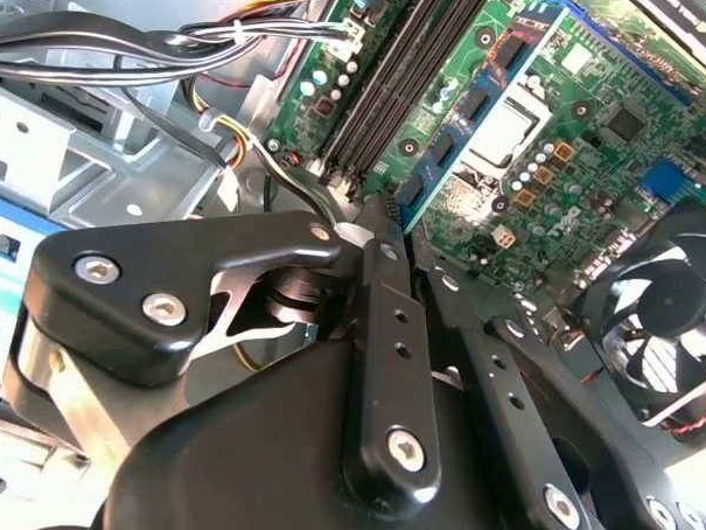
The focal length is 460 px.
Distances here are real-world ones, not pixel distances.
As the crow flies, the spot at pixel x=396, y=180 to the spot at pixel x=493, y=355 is 22 cm.
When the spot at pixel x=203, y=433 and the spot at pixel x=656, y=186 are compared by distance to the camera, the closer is the spot at pixel x=203, y=433.
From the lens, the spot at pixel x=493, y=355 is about 10 cm away.
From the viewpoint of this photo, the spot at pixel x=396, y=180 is 30 cm away.
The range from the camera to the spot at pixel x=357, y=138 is 28 cm.
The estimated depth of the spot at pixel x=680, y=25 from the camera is 19 cm.
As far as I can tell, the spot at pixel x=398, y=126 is 28 cm from the camera.
